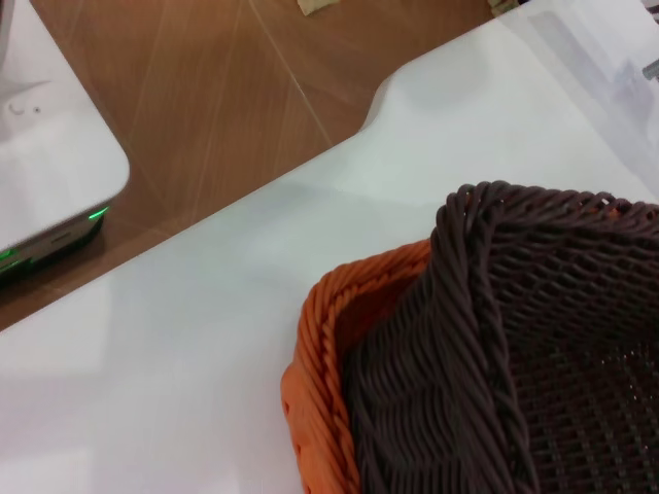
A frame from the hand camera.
How much farther into the scene does point (569, 411) lie than point (200, 225) in cm? Roughly is fine. Spell it out.
five centimetres
So which is further, point (62, 279) or point (223, 114)?
point (223, 114)
Check which of point (255, 254) and point (269, 29) is farther from the camera.
point (269, 29)
How far from point (62, 279) is point (569, 411) in cm? Roughly is fine. Spell it out.
eighty-seven centimetres
Camera-to-point (119, 271) range in cm? Roughly is fine. Spell it out.
thirty centimetres
How far is point (255, 254) located from point (269, 29) in cm? Roughly is fine. Spell it out.
one hundred ten centimetres
What's the straight distance from point (223, 114) over to point (119, 271) in cm? Roughly is fine. Spell it out.
ninety-eight centimetres
